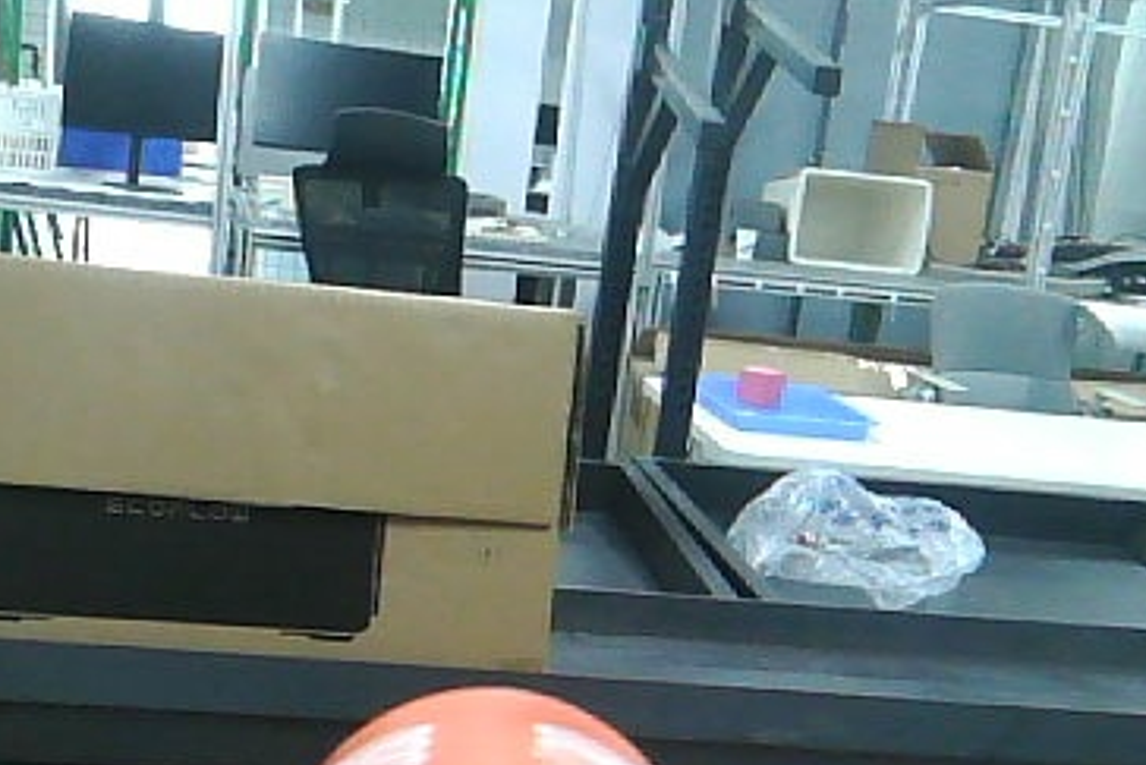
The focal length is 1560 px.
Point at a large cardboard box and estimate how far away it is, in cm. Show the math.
Position in the image: (4, 445)
Endpoints: (143, 644), (169, 273)
Span in the image = √((169 - 143)² + (644 - 273)²) = 372 px
Actual span ≈ 21.8 cm
Depth = focal length · actual span / span in the image = 1560 · 21.8 / 372 = 91.4 cm
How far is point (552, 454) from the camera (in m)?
0.93
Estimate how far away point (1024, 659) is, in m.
1.25
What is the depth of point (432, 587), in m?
0.94
